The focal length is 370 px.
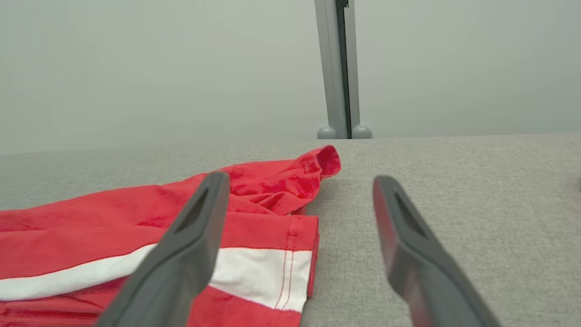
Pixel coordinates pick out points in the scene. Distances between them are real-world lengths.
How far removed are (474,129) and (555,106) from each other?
0.452 feet

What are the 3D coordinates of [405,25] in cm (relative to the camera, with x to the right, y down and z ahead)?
(19.6, -23.7, 62.2)

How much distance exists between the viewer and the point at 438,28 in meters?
0.611

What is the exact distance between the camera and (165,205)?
280mm

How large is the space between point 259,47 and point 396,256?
26.40 inches

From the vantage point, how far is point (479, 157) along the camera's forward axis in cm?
36.6

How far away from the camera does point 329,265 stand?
0.261m

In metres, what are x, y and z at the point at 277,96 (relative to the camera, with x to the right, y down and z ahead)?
(-0.026, -0.136, 0.741)

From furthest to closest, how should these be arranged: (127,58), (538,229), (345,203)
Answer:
(127,58), (345,203), (538,229)

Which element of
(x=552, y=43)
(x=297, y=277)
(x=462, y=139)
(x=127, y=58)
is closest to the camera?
(x=297, y=277)

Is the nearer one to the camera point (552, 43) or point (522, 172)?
point (522, 172)

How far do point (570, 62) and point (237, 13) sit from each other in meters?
0.582

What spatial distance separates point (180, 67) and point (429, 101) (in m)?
0.498

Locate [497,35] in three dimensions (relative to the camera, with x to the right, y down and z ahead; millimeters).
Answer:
(343, -213, 593)

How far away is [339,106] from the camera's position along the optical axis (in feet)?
2.382

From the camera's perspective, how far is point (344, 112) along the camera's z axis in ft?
2.401

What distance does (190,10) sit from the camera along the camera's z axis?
697 mm

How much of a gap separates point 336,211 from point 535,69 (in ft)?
1.701

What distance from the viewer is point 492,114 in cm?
65.9

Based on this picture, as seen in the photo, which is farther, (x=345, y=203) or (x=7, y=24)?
(x=7, y=24)

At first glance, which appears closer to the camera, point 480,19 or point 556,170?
point 556,170

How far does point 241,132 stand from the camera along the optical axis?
2.621 feet

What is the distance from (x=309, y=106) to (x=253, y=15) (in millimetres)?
199
